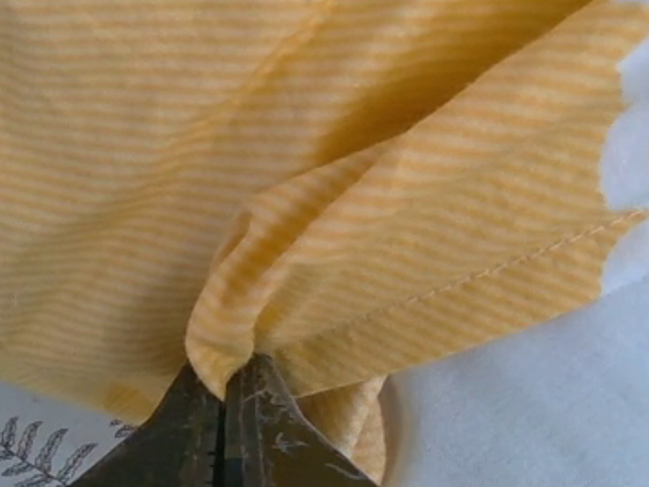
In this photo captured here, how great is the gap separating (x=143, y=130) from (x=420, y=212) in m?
0.045

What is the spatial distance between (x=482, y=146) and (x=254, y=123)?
0.035m

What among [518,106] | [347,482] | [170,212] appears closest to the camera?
[347,482]

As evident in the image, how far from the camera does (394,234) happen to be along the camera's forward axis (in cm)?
11.6

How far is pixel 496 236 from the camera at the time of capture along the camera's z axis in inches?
4.60

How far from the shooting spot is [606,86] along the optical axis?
10.8 cm

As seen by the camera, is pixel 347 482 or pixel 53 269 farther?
pixel 53 269

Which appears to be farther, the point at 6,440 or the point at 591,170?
the point at 6,440

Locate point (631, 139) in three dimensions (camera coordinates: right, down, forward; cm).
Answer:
(4.2, -1.4, 11.4)

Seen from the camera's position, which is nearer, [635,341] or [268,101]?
[268,101]

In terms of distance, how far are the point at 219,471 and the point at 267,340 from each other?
0.118ft

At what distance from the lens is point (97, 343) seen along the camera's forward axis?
14.1cm

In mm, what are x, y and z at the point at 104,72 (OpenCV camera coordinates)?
(-34, -26, 118)

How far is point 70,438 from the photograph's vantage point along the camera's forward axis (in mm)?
225

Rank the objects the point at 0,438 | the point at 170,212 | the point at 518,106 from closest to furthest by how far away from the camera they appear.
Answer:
the point at 518,106, the point at 170,212, the point at 0,438

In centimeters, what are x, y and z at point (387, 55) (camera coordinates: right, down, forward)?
(0.9, -2.7, 11.5)

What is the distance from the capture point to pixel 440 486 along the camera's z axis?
0.149 metres

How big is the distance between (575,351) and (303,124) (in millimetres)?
64

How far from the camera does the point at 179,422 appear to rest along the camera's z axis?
0.333ft

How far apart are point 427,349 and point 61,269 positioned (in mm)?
65

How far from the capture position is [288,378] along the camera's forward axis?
5.22 inches

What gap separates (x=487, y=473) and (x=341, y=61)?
81 millimetres

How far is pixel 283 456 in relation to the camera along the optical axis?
0.091m
